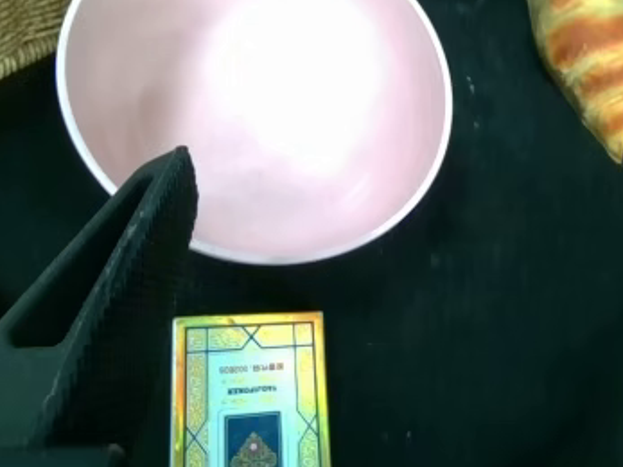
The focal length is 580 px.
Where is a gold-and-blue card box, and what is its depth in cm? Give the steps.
Location: (252, 405)
Edge pixels: (172, 408), (326, 402)
Size in pixels = √((326 − 172)² + (408 − 402)²) = 154 px
Actual size ≈ 5.9 cm
Depth = focal length × actual size / size in pixels = 580 × 5.9 / 154 = 22.2 cm
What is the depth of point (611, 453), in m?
0.278
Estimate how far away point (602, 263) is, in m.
0.317
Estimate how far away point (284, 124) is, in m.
0.281
